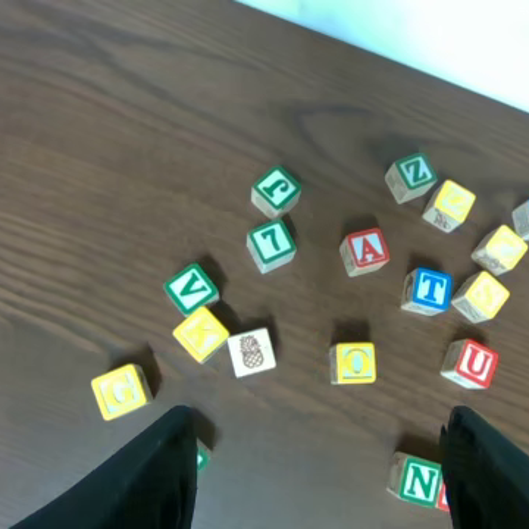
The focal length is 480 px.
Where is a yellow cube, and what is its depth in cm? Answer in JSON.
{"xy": [200, 332], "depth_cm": 35.0}
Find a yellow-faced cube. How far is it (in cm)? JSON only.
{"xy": [481, 296], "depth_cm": 39.3}
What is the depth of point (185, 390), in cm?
36.7
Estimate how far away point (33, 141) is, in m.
0.397
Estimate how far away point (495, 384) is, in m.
0.407
